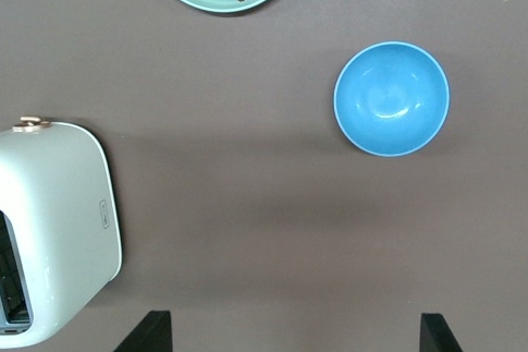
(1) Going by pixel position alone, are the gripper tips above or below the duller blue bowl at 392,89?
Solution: In the shot, the gripper tips are below the duller blue bowl at 392,89.
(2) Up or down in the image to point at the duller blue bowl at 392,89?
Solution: The gripper should go up.
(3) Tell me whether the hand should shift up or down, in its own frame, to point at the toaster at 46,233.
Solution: You'd move down.
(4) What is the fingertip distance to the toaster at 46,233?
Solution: I estimate 381 mm.
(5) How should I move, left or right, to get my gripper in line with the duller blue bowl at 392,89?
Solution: Going by the photo, right.
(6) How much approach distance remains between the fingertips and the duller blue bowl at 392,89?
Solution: Roughly 374 mm.
